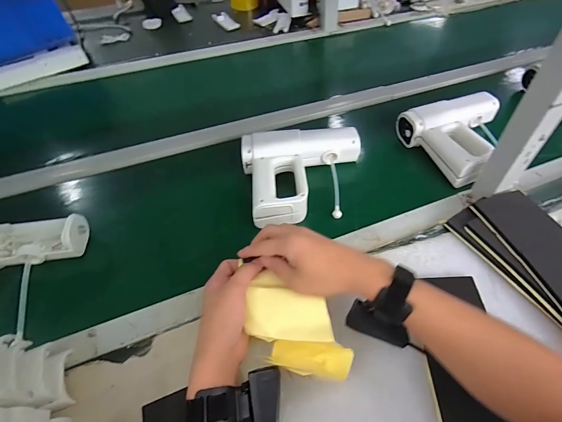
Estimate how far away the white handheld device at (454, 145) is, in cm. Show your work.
Edge pixels: (396, 119), (493, 119)
Physical span ≈ 18.6 cm
Apparent span = 493 - 396 = 97 px
Focal length ≈ 320 px
Distance = focal length × physical span / apparent span = 320 × 18.6 / 97 = 61.4 cm
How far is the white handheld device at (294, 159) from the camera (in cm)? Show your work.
Edge pixels: (240, 150), (361, 150)
Physical span ≈ 20.5 cm
Apparent span = 361 - 240 = 121 px
Distance = focal length × physical span / apparent span = 320 × 20.5 / 121 = 54.2 cm
